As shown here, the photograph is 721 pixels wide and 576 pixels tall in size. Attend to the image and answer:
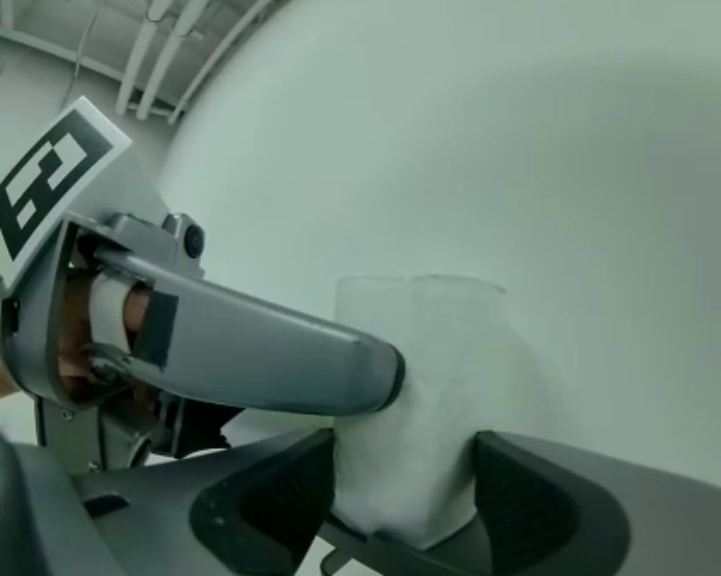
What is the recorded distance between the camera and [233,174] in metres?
0.520

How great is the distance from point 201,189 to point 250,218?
0.402m

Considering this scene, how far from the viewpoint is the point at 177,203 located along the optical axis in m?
0.845

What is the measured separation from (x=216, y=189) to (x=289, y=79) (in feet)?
0.979

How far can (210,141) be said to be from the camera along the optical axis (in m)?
0.744

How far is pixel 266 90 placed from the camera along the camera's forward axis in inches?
21.07

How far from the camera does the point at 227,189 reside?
529mm

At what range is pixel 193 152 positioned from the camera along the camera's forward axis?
870mm

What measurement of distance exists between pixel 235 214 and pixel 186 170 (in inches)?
25.93

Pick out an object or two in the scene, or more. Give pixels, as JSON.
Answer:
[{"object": "roll", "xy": [414, 406]}]

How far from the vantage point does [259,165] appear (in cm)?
44.6

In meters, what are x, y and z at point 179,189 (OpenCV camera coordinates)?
(-0.693, -0.378, 0.872)

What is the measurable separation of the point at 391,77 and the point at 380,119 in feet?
0.256

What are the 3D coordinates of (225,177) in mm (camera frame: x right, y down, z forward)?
(-315, -255, 553)

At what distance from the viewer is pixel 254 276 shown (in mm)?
392
